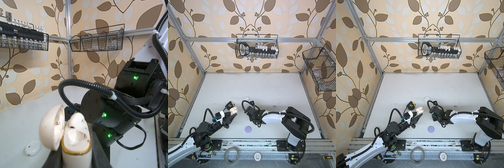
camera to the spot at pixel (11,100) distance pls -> around 0.57 meters
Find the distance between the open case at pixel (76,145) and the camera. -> around 0.06 meters
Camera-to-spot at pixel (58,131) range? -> around 0.07 meters
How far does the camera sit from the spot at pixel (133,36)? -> around 0.65 meters
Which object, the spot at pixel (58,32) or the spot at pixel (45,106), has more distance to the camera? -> the spot at pixel (58,32)
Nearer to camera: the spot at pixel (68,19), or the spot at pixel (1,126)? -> the spot at pixel (1,126)
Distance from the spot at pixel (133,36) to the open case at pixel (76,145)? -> around 0.75 meters
